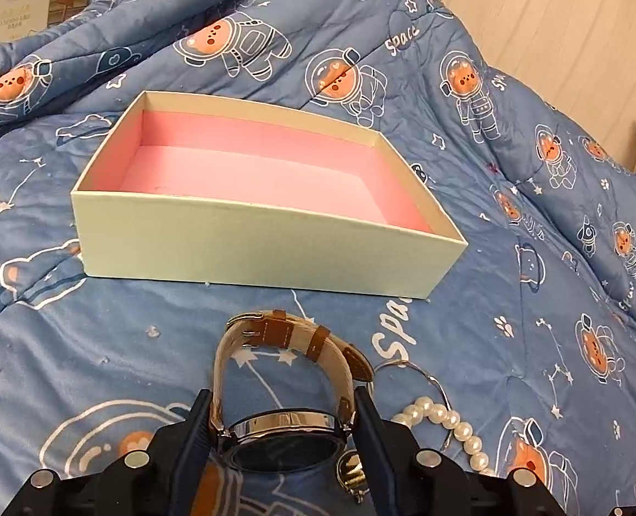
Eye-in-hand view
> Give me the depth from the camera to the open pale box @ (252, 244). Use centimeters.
Around 14.7 centimeters.
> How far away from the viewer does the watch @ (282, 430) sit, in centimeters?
Approximately 8.4 centimeters.
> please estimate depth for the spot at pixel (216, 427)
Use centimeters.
I'd say 9.1 centimeters.
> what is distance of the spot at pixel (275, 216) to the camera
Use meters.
I'd estimate 0.140 meters.
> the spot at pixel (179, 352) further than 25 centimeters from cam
No
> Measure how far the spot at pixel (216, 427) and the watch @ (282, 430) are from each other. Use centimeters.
roughly 2.4 centimeters
